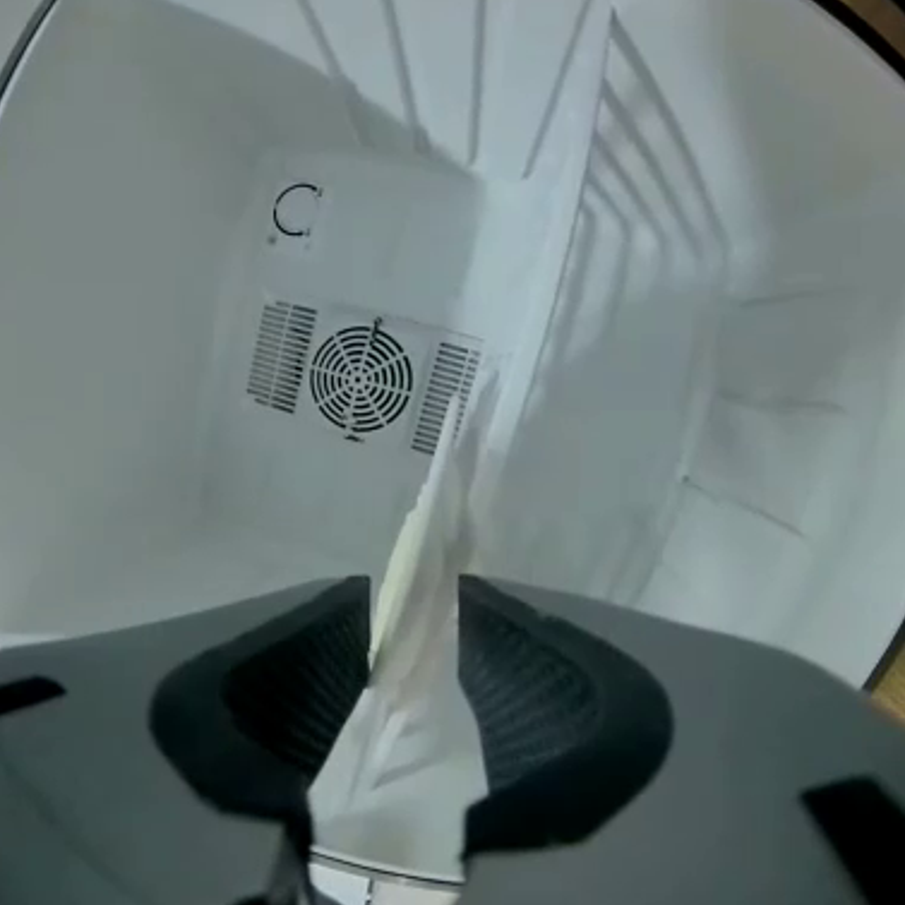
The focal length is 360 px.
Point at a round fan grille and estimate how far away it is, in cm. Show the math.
Position in the image: (361, 370)
Edges: (336, 332), (387, 425)
Span in the image = √((387 - 336)² + (425 - 332)²) = 106 px
Actual span ≈ 8.0 cm
Depth = focal length · actual span / span in the image = 360 · 8.0 / 106 = 27.2 cm
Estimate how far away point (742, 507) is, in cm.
18.7
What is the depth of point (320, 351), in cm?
27.0
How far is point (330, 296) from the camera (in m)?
0.27
